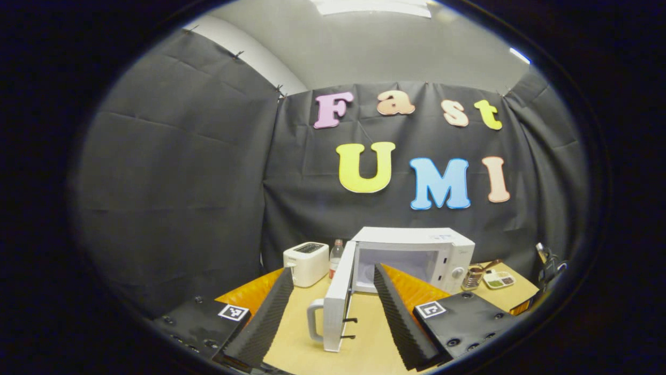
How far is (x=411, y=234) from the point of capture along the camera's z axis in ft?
2.02

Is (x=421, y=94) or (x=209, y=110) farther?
(x=421, y=94)

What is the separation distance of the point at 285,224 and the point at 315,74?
2.66m

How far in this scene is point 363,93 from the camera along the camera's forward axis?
3.555 feet

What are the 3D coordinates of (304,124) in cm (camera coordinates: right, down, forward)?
(-20.4, -52.1, 115.9)

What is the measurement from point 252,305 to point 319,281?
2.389 ft

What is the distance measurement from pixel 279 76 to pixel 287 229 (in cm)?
231.6

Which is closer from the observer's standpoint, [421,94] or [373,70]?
[421,94]

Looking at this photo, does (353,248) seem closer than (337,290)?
No

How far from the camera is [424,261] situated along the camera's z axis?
0.55 meters

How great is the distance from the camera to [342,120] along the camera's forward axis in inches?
42.67

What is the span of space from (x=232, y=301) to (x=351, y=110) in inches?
48.78

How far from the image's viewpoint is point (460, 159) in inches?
30.95

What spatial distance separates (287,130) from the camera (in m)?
1.18

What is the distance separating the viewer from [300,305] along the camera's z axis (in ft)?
1.52

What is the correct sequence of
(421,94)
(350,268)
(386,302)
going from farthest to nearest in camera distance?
1. (421,94)
2. (350,268)
3. (386,302)

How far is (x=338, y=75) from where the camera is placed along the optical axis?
2211 millimetres

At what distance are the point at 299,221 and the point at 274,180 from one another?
354mm

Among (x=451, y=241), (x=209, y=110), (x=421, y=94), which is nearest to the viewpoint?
(x=451, y=241)

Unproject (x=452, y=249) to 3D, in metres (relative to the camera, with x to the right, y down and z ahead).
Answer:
(0.383, 0.223, 0.414)

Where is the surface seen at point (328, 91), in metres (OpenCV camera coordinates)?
(-0.036, -0.889, 1.192)

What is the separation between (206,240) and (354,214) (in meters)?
0.82

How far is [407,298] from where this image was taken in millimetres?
79
